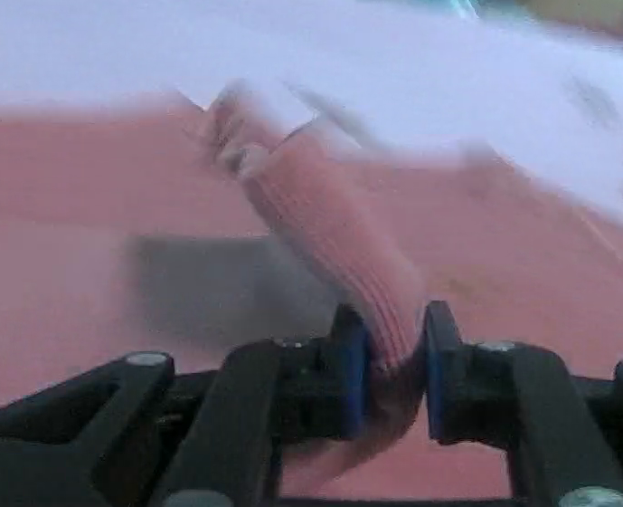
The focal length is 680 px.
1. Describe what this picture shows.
A black gripper is pinching a ribbed piece of pink fabric above a pink surface, with a pale area behind it, in a blurry shot.
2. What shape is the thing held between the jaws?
It is long and narrow, like a slightly curved tube.
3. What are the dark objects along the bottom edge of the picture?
The gripper's jaws
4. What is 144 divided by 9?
144 divided by 9 is 16.
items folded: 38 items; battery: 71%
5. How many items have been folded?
38 items have been folded.
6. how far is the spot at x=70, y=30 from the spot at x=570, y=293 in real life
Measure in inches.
13.0
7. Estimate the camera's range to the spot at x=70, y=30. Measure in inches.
15.2
